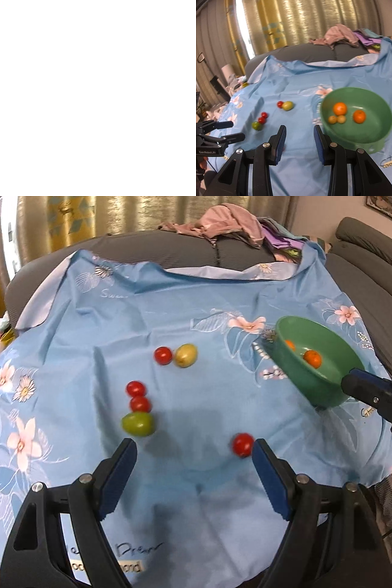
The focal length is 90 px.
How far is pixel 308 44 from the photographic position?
619 mm

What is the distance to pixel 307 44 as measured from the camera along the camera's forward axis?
2.040ft

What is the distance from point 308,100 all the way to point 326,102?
0.114 metres

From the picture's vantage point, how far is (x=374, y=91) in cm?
31.3

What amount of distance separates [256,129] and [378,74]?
733 millimetres

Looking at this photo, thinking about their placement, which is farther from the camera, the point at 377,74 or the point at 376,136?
the point at 377,74

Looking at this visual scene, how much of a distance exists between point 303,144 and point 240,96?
0.488 meters

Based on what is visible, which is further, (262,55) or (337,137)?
(262,55)

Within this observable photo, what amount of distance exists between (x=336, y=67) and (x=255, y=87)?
21.95 inches

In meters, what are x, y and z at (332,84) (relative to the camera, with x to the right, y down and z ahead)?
(0.184, -0.069, 0.419)

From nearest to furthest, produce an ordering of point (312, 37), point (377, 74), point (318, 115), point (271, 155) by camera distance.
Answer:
point (271, 155)
point (318, 115)
point (377, 74)
point (312, 37)

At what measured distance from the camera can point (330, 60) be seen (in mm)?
573

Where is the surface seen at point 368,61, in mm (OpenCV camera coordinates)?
(471, -250, 418)

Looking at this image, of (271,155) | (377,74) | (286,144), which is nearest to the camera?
(271,155)

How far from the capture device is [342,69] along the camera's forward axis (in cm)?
54.0

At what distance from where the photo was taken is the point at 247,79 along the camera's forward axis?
2.514 feet

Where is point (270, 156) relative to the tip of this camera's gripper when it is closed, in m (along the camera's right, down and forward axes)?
(-0.031, 0.004, -0.061)

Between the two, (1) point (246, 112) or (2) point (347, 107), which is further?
(1) point (246, 112)

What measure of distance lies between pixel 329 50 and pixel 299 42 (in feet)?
1.685

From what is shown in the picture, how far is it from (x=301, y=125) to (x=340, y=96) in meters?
0.156

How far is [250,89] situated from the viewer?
58.1 centimetres

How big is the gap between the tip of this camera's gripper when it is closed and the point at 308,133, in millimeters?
137

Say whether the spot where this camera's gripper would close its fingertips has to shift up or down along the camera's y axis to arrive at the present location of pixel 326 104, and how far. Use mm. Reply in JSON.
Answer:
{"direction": "up", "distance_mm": 25}

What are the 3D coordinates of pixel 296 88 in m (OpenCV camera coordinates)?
(0.015, -0.047, 0.460)

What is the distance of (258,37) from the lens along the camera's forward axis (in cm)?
91.3

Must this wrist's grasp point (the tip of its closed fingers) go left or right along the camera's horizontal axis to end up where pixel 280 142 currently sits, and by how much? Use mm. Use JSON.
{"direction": "left", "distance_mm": 25}

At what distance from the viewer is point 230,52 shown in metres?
1.005
